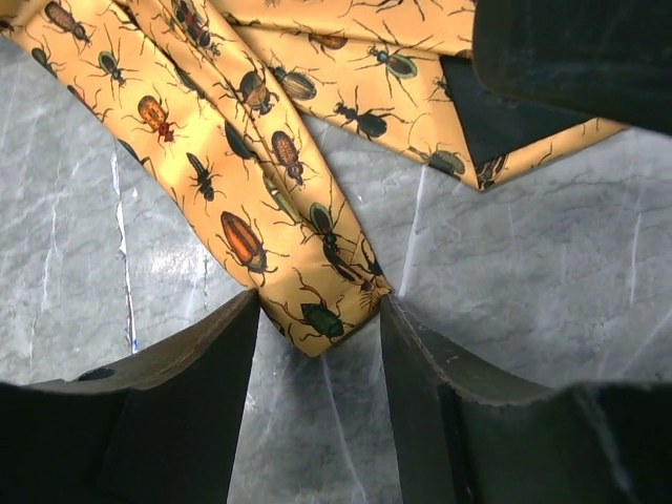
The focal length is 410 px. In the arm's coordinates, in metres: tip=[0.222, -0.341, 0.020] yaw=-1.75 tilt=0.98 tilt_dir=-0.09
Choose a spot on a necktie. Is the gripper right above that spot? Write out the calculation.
Necktie: pixel (187, 99)
Going straight down, the gripper lands at: (318, 303)
Error right in the picture: about -0.053 m
Error up in the picture: about 0.080 m
Picture right, in the arm's axes = (cos(yaw), sin(yaw)) = (cos(-1.75), sin(-1.75)) = (-0.178, -0.984)
Picture up, in the arm's axes = (-sin(yaw), cos(yaw)) = (0.984, -0.178)
Move = error right * picture right + error up * picture up = -0.053 * (-0.178, -0.984) + 0.080 * (0.984, -0.178) = (0.088, 0.038) m
Goal = tip + move = (0.222, -0.341) + (0.088, 0.038) = (0.310, -0.303) m
Length of the move = sqrt(0.088^2 + 0.038^2) = 0.096 m
Lined up (within 0.02 m)? 0.096 >= 0.02, so no
